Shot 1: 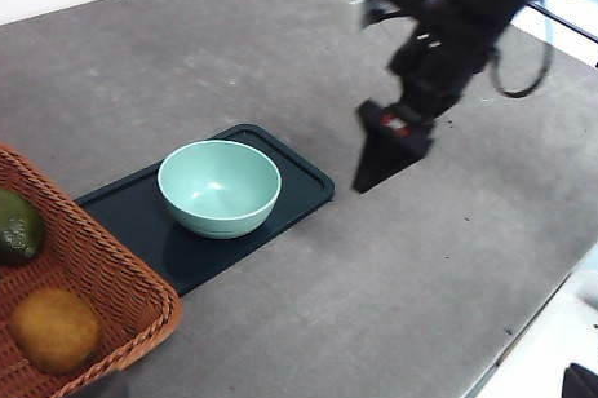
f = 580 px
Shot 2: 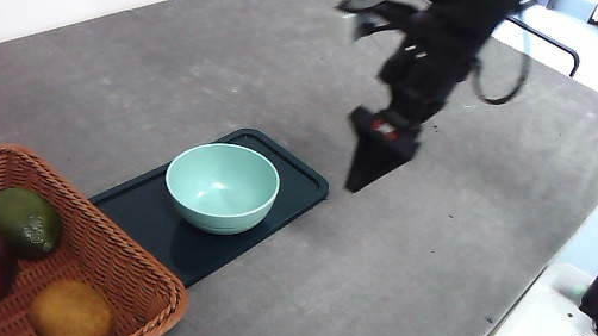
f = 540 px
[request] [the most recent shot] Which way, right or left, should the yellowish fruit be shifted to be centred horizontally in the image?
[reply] right
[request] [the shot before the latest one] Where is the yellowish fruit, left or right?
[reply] left
